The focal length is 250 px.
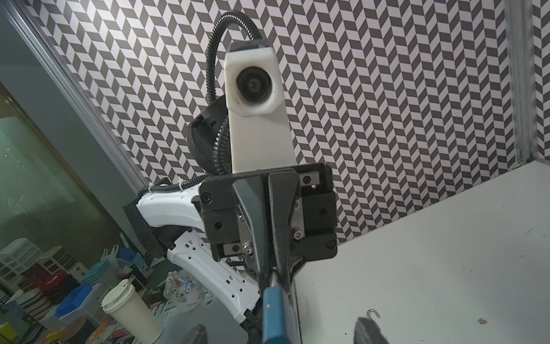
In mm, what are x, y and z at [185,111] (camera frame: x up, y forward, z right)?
(141, 656, -228)

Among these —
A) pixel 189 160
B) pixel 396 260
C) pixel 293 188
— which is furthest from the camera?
pixel 189 160

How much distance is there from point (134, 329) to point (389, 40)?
988 mm

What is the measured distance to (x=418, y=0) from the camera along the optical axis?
59.6 cm

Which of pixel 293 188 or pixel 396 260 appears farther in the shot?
pixel 396 260

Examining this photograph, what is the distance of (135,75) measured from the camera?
24.69 inches

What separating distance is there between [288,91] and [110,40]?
0.430 m

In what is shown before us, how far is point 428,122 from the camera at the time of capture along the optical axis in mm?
679

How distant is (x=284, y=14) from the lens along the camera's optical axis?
59.9cm

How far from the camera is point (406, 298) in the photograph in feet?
1.595

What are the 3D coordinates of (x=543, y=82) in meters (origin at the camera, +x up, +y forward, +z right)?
(0.193, 0.599, 0.617)

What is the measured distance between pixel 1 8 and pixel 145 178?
16.87 inches

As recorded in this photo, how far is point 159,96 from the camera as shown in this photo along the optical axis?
2.109 feet

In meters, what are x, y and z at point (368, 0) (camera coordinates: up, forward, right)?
(0.354, 0.595, 0.209)

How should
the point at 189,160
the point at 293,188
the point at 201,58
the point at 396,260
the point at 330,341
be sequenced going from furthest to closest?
the point at 189,160, the point at 201,58, the point at 396,260, the point at 330,341, the point at 293,188

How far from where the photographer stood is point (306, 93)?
25.60 inches

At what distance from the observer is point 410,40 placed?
620mm

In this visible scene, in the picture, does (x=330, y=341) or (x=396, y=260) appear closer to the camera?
(x=330, y=341)

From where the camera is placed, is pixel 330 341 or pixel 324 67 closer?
pixel 330 341

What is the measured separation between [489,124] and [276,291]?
830 millimetres

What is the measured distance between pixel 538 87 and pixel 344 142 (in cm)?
45.3

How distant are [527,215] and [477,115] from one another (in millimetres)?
264

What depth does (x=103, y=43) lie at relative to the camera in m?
0.606
